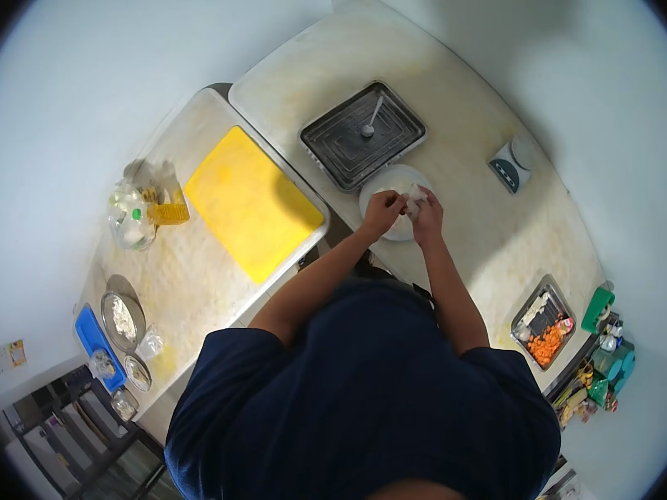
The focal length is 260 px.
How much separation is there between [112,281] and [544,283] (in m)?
1.820

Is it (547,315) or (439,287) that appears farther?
(547,315)

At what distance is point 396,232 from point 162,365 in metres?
1.113

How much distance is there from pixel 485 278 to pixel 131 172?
1.371 m

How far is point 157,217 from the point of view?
25.18 inches

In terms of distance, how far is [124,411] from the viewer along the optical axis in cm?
99.6

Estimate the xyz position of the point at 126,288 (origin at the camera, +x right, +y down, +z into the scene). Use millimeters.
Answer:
(-917, 171, 850)

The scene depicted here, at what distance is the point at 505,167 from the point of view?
2.236 feet

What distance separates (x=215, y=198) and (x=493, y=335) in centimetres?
106.1

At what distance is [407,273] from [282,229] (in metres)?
0.403

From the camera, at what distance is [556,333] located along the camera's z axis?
0.696 metres

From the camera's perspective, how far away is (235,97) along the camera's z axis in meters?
0.720

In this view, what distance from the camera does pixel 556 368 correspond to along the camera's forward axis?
2.270ft

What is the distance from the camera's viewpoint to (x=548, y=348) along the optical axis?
2.271 feet

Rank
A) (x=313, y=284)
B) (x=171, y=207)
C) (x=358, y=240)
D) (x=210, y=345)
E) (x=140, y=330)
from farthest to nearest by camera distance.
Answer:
(x=140, y=330)
(x=171, y=207)
(x=358, y=240)
(x=313, y=284)
(x=210, y=345)

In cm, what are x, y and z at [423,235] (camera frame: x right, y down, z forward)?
(20.5, -3.3, 55.6)

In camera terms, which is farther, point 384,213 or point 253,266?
point 253,266

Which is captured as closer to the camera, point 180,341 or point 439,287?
point 439,287

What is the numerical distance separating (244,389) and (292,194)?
1.960 ft

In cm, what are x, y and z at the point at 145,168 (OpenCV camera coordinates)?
(-74.8, -32.0, 77.8)

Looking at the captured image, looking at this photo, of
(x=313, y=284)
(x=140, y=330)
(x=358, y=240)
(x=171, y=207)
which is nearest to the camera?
(x=313, y=284)

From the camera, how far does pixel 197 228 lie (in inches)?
31.65

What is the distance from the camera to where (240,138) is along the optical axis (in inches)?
28.76
